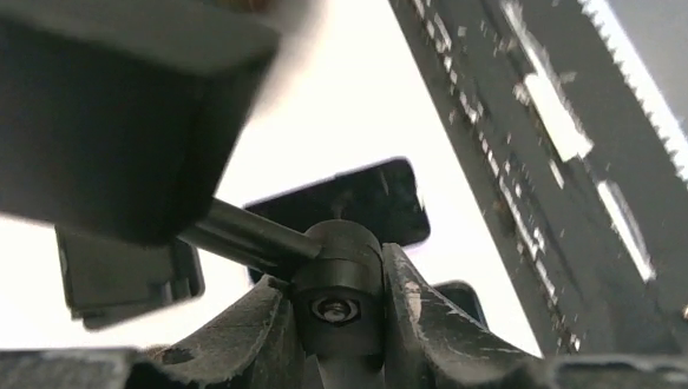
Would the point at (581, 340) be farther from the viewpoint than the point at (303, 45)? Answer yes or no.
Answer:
no
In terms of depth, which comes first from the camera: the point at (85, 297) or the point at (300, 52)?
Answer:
the point at (85, 297)
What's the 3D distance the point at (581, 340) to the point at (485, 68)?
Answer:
21.0 centimetres
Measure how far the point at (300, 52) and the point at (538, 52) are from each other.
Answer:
19.5 centimetres
